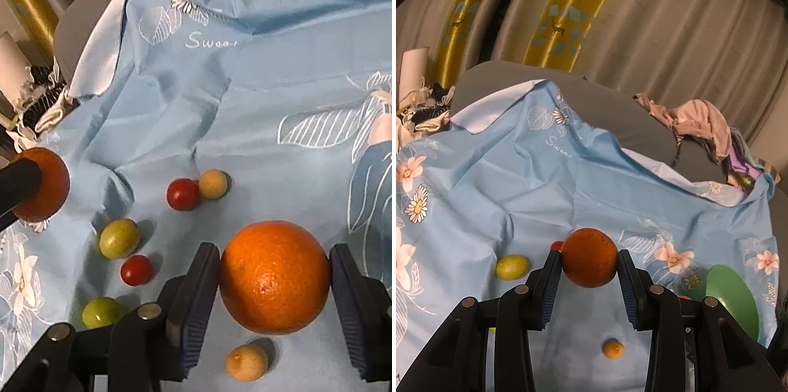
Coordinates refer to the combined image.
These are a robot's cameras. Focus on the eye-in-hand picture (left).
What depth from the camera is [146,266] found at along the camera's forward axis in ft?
0.894

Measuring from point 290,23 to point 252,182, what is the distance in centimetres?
30.9

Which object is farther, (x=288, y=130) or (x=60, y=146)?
(x=60, y=146)

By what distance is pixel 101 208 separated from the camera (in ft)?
1.062

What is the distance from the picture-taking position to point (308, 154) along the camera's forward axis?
250 mm

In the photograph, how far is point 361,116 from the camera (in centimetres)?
22.0

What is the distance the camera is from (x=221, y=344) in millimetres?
210

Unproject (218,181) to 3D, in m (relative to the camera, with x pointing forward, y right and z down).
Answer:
(0.281, 0.020, -0.013)

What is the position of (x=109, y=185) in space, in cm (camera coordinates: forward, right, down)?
(33.9, -9.6, -1.0)

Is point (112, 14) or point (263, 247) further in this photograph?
point (112, 14)

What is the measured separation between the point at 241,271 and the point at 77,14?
706 mm

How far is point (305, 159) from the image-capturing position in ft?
0.826

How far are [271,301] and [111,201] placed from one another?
0.263 m

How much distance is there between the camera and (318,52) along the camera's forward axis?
347 mm

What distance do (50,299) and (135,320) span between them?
304 millimetres

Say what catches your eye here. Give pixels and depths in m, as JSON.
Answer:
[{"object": "brighter orange", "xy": [275, 277], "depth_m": 0.100}]

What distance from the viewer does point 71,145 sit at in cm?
48.6

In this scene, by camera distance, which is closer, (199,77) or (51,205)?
(51,205)
